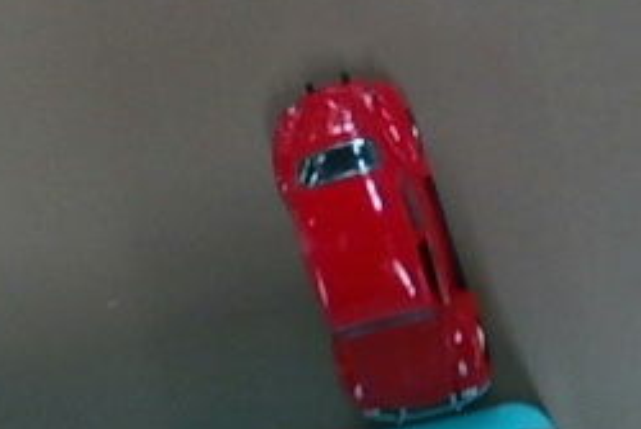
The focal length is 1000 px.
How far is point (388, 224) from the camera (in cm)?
25.7
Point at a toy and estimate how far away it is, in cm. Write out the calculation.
Location: (378, 258)
Edges: (306, 272), (448, 227)
Apparent size = √((448 - 306)² + (272 - 227)²) = 149 px
Real size ≈ 4.0 cm
Distance = focal length × real size / apparent size = 1000 × 4.0 / 149 = 26.8 cm
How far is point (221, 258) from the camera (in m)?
0.29
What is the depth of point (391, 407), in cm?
27.2
